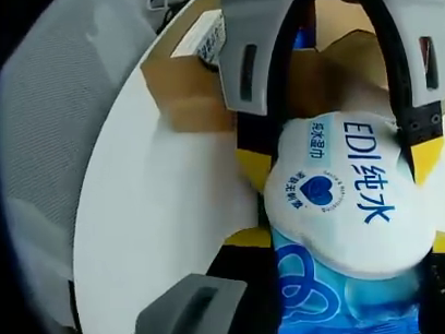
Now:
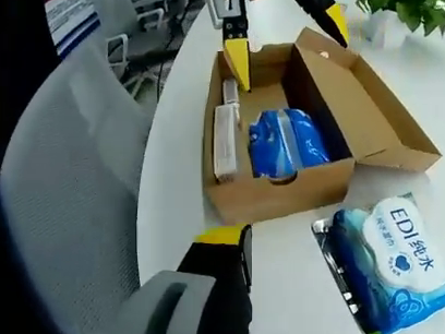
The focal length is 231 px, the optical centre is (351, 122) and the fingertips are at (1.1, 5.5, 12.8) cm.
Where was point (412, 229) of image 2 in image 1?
[372, 150]
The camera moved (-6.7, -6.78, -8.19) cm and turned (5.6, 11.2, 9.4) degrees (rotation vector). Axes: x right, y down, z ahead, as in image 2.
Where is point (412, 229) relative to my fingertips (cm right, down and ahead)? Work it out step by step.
Same point in image 1: (372, 150)
Lens distortion: too large to triangulate
Depth ≈ 21.0 cm
Right of the camera ≈ 6.2 cm
Down from the camera ≈ 10.8 cm
From the fingertips = (right, down, depth) − fingertips = (6.2, 10.8, 21.0) − (1.1, 5.5, 12.8) = (5.1, 5.3, 8.2) cm
Would the fingertips close on that exact spot? no
